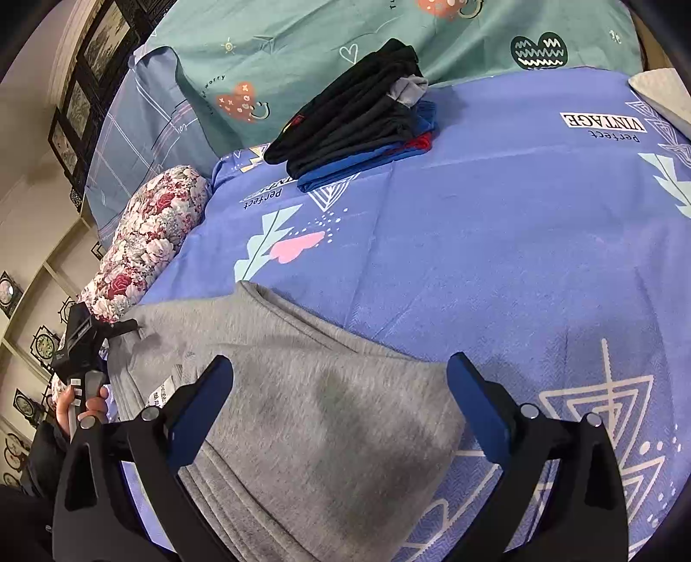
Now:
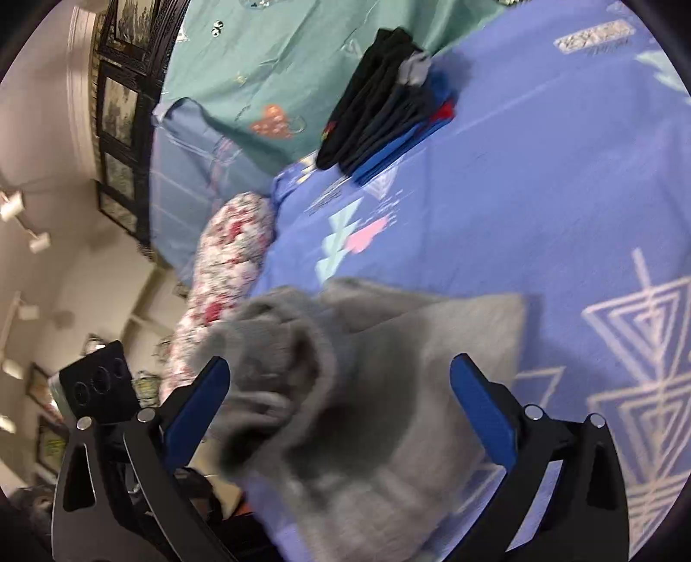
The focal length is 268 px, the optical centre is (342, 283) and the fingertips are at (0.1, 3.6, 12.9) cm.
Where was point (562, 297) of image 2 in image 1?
[514, 373]
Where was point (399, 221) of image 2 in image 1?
[336, 241]
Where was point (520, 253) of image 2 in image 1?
[475, 313]
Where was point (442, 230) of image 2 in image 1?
[386, 262]
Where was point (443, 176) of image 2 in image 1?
[401, 206]
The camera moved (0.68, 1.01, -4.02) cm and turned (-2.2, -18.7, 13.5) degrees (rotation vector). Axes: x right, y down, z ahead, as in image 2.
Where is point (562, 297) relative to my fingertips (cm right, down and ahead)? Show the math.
In image 1: (514, 373)
Lens distortion: too large to triangulate
Estimated depth ≈ 12.9 cm
Right of the camera ≈ 14.2 cm
Down from the camera ≈ 0.9 cm
Offset = (right, down, depth) - fingertips = (14.2, 0.9, 12.9) - (0.1, 3.6, 12.9) = (14.1, -2.7, 0.0) cm
Between the fingers? no
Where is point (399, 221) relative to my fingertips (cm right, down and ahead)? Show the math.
In image 1: (336, 241)
Lens distortion: too large to triangulate
Estimated depth ≈ 33.0 cm
Right of the camera ≈ 7.3 cm
Down from the camera ≈ -7.9 cm
Offset = (right, down, depth) - fingertips = (7.3, -7.9, 33.0) - (0.1, 3.6, 12.9) = (7.2, -11.5, 20.1) cm
Between the fingers? no
